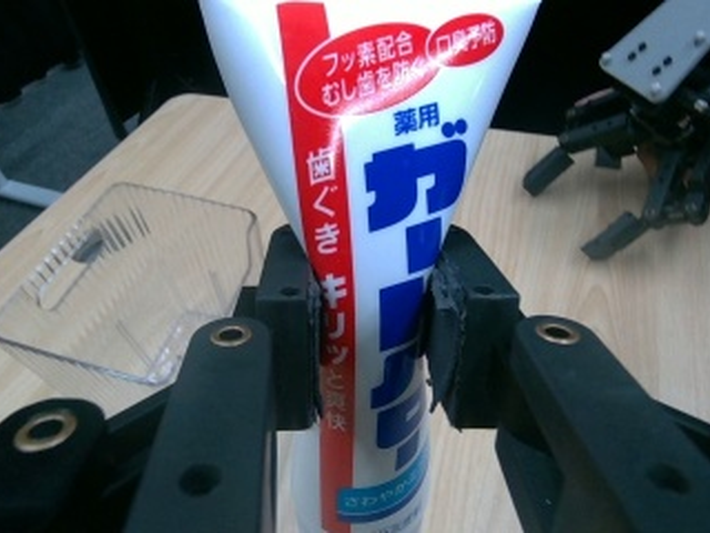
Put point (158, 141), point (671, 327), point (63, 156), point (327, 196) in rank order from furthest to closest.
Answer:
point (63, 156)
point (158, 141)
point (671, 327)
point (327, 196)

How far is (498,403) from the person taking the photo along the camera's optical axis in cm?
8.5

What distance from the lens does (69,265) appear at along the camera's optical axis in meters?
0.24

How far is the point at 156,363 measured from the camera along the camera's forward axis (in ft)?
1.03

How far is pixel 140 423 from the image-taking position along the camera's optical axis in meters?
0.07

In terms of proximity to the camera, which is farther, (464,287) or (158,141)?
(158,141)

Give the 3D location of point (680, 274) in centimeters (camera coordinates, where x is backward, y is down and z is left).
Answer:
(-35.0, 0.6, -23.0)

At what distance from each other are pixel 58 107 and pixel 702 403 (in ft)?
7.45

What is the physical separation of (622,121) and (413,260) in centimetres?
33.9

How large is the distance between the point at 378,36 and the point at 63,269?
0.754ft

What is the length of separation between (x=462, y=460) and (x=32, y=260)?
382mm

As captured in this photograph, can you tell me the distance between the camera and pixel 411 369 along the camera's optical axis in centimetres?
10.3

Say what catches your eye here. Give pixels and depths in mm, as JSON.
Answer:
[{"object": "white toothpaste tube", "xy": [376, 167], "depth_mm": 80}]

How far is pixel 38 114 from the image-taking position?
6.166ft

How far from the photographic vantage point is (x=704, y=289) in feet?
1.12

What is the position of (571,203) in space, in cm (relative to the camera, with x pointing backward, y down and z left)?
(-40.6, -5.2, -17.8)

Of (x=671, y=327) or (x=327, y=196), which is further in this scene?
(x=671, y=327)

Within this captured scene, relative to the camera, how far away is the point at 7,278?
15.39 inches
